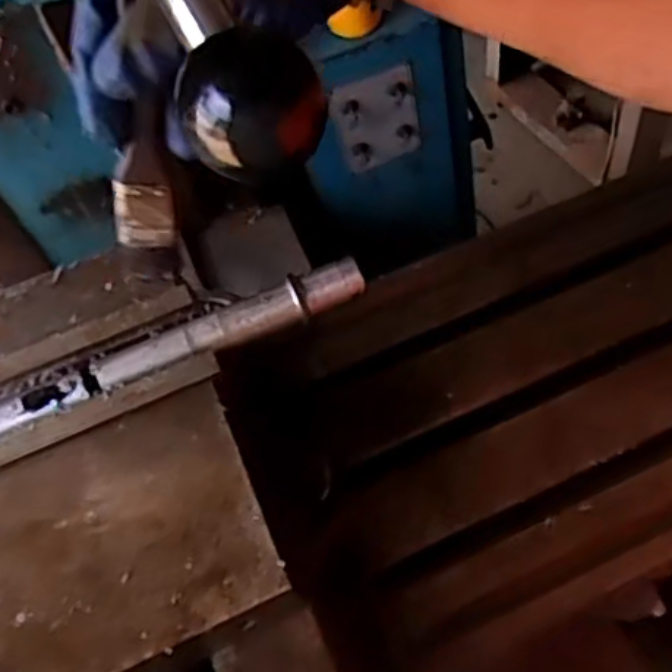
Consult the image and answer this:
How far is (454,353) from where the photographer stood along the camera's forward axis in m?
0.53

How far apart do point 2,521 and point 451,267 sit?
0.989 feet

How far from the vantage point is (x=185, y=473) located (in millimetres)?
392

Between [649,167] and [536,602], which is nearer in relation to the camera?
[536,602]

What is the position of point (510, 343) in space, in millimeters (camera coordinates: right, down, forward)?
(114, 5, 521)

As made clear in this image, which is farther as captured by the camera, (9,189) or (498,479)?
(9,189)

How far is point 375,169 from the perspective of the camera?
2.891ft

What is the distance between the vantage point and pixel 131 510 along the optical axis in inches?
15.29

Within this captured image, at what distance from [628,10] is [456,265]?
0.754 feet

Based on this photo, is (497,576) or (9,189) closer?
(497,576)

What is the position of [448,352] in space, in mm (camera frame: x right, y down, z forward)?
(75, 10, 526)

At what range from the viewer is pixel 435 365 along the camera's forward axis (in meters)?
0.52

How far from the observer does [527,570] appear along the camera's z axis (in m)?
0.45

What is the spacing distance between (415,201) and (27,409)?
1.931 ft

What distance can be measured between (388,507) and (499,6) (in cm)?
27.6

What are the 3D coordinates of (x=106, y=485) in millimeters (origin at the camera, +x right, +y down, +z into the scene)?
(-102, 68, 395)

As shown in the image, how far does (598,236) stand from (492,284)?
0.09 meters

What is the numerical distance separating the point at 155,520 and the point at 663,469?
0.928ft

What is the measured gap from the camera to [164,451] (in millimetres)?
398

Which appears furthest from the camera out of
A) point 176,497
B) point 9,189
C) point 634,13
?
point 9,189

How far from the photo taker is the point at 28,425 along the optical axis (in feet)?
1.36

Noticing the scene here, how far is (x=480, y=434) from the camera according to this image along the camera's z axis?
0.50 m

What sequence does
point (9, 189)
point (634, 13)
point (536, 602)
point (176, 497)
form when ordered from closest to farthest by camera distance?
1. point (634, 13)
2. point (176, 497)
3. point (536, 602)
4. point (9, 189)
